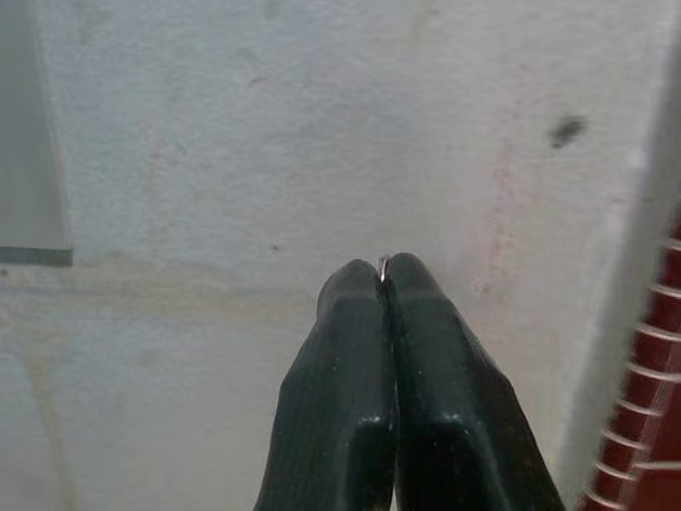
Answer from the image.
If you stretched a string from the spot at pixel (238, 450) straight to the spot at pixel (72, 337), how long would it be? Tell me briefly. roughly 4.5 inches
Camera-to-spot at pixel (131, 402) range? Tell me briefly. Roughly 10.1 inches from the viewpoint.
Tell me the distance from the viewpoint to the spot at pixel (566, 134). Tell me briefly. 7.8 inches from the camera.
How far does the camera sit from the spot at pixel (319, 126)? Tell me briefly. Maybe 7.8 inches.
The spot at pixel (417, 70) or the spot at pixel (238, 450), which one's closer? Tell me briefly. The spot at pixel (417, 70), by the look of it.
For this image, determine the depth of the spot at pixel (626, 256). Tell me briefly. Depth: 8.1 inches.
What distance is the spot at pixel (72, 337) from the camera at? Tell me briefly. Depth: 9.6 inches.
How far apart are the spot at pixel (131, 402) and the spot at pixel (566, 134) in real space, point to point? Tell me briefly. I get 10.6 inches.
